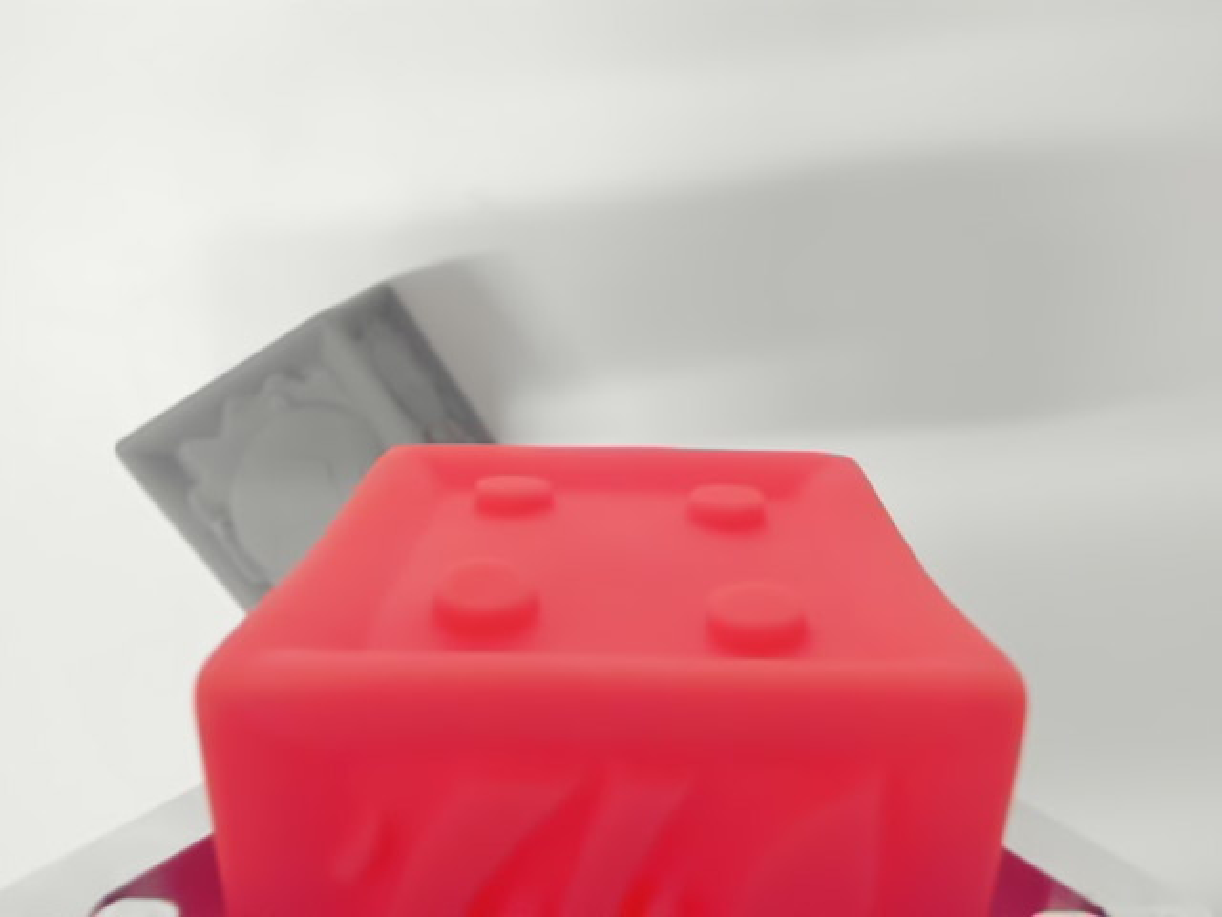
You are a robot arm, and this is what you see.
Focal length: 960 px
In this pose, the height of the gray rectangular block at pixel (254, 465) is 53 millimeters.
